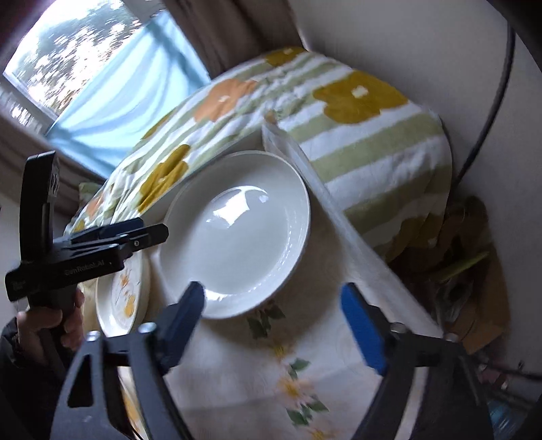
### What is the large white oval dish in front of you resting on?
It is resting on the pale table surface decorated with flowers.

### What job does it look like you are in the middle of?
I seem to be reaching toward the dishes on the table, perhaps to pick one up or move it.

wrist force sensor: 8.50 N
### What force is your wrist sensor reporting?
8.50 N

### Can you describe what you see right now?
My wrist view shows black gripper fingers near white dishes on a pale table with a floral pattern, beside a striped floral cushion or cloth, with a person holding a black device at the left.

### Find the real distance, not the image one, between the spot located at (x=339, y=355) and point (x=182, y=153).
751 millimetres

